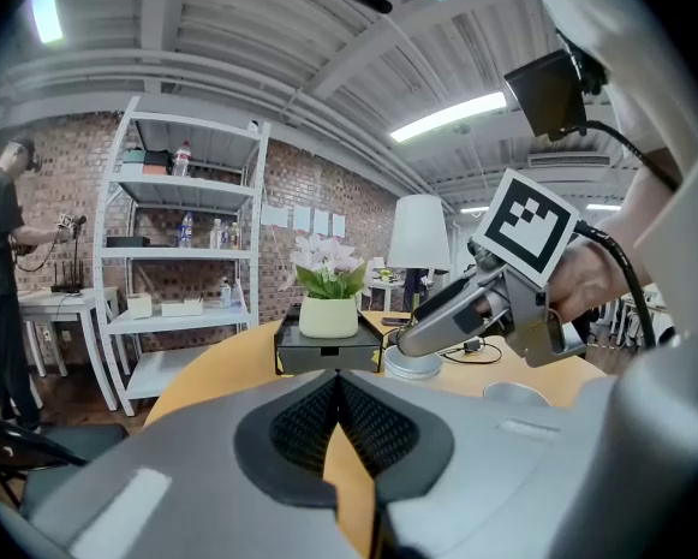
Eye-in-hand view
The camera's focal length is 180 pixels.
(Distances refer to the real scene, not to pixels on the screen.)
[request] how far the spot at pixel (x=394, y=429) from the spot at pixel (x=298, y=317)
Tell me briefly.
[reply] About 15.9 in, straight-line.
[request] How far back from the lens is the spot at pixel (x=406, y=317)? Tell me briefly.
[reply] Around 30.4 in.
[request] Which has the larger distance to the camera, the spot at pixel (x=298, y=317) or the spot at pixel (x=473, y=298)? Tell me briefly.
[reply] I'd go with the spot at pixel (x=298, y=317).
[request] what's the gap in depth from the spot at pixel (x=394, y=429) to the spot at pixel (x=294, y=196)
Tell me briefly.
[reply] 70.7 in, approximately.
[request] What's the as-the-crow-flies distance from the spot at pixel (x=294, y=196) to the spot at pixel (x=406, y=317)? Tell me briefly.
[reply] About 69.4 in.
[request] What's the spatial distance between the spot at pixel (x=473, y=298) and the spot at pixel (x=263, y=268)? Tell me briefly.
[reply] 72.4 in or so.
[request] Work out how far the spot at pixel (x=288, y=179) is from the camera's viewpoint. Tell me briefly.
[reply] It's about 70.6 in away.
